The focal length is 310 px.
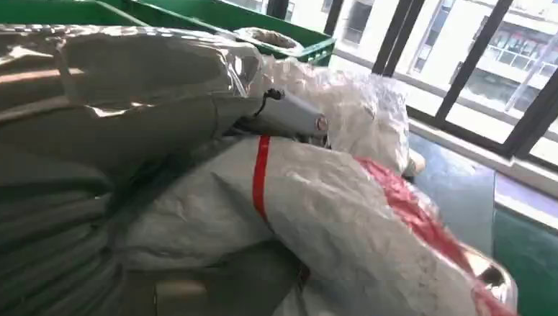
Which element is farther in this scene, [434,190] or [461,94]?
[461,94]

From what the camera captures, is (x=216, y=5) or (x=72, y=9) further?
(x=216, y=5)

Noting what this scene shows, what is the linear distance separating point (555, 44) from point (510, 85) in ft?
1.149

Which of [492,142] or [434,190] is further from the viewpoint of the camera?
[492,142]

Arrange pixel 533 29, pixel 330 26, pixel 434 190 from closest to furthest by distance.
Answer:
pixel 434 190 < pixel 533 29 < pixel 330 26

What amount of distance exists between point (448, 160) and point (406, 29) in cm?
228.2

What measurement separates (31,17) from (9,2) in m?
0.027

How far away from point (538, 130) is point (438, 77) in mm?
813

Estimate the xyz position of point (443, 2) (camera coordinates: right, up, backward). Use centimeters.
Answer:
(124.8, 118.5, -226.7)

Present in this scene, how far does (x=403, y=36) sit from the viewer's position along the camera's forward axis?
97.80 inches

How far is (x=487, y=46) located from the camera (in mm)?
2189

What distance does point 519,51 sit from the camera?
211.6 cm

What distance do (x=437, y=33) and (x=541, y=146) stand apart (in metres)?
1.169

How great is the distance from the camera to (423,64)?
2481 mm

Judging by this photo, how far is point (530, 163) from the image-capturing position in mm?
2245

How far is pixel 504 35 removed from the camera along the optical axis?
83.96 inches

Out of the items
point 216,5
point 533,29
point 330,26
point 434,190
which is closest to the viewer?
point 434,190

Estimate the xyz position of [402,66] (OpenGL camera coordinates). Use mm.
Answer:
(1057, 782, -2578)

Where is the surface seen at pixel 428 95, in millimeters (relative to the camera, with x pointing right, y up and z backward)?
(1245, 524, -2517)

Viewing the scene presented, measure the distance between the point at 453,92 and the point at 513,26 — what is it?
1.889 feet

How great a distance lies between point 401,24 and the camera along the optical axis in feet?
8.074

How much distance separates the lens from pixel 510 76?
2192 mm

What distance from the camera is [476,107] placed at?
7.805ft
